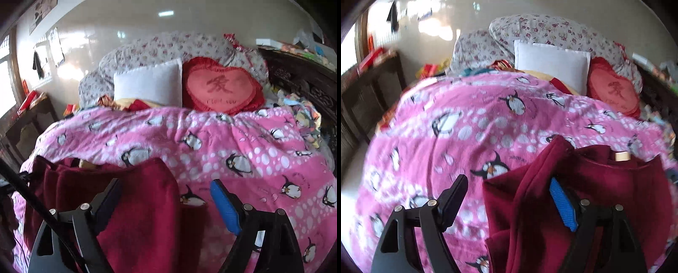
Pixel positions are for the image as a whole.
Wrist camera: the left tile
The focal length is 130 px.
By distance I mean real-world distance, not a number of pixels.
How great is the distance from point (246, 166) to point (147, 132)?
21.0 centimetres

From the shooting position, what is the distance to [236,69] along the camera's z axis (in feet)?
1.647

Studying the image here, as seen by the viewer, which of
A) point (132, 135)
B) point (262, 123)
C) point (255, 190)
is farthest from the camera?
point (262, 123)

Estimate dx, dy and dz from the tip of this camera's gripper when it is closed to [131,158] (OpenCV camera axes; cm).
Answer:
(-6.0, -1.2, 8.6)

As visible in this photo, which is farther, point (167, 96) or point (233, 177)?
point (167, 96)

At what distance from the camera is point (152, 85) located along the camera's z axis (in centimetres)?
56.4

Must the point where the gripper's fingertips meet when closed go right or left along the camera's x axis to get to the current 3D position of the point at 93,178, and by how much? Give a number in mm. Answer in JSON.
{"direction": "left", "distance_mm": 101}

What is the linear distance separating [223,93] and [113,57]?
2.281ft

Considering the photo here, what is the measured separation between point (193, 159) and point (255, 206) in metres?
0.136

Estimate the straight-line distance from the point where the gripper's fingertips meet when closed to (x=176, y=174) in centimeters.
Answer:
8.2

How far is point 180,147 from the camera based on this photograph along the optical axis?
0.251 metres

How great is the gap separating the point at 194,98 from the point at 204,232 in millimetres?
582

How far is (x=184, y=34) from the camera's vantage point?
53.5cm

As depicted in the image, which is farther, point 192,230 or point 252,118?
point 252,118

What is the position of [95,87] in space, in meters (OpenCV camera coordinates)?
(-0.484, -0.397, 0.730)

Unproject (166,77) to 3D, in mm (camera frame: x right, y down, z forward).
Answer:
(3, -321, 565)

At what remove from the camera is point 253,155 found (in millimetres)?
208

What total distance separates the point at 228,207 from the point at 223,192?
15 mm

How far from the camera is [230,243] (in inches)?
4.30

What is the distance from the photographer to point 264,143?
21.3 centimetres

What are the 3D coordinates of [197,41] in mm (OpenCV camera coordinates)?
(173, -579, 540)

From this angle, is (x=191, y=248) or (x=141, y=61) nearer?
(x=191, y=248)

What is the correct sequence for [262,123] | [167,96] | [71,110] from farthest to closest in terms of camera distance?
[71,110]
[167,96]
[262,123]

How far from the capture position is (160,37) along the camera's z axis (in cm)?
56.1

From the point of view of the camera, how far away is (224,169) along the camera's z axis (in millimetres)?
197

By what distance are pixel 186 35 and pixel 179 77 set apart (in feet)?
0.970

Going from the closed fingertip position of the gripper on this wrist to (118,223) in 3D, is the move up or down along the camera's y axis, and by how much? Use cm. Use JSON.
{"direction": "down", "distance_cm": 5.0}
